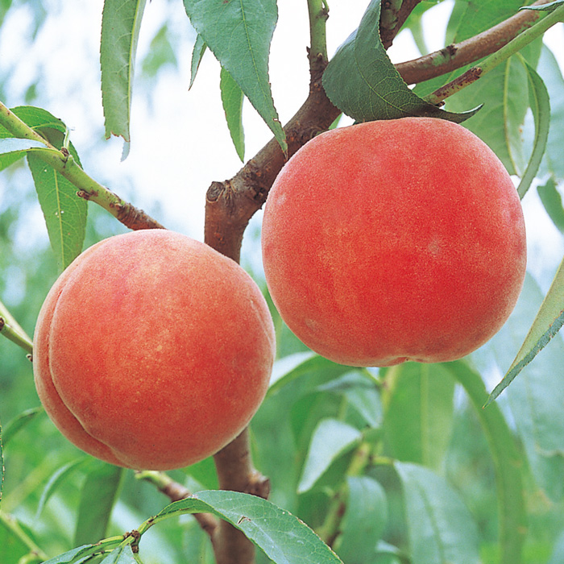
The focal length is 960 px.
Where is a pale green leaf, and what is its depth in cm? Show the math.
Position in the image: (233, 110)
Endpoints: (222, 67), (242, 160)
Size in the image = √((242 − 222)² + (160 − 67)²) = 95 px
True size ≈ 3.6 cm
Depth = focal length × true size / size in the image = 960 × 3.6 / 95 = 36.4 cm
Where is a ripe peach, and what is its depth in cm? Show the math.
Position in the image: (395, 243)
Endpoints: (264, 253), (523, 231)
Size in the image = √((523 − 264)² + (253 − 231)²) = 260 px
True size ≈ 7.9 cm
Depth = focal length × true size / size in the image = 960 × 7.9 / 260 = 29.2 cm
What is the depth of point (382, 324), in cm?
29.1
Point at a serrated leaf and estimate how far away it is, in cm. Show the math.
Position in the image: (540, 123)
Endpoints: (520, 197), (535, 70)
Size in the image = √((535 − 520)² + (197 − 70)²) = 128 px
True size ≈ 4.7 cm
Depth = focal length × true size / size in the image = 960 × 4.7 / 128 = 35.2 cm
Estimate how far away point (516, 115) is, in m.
0.398
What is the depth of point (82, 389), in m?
0.299
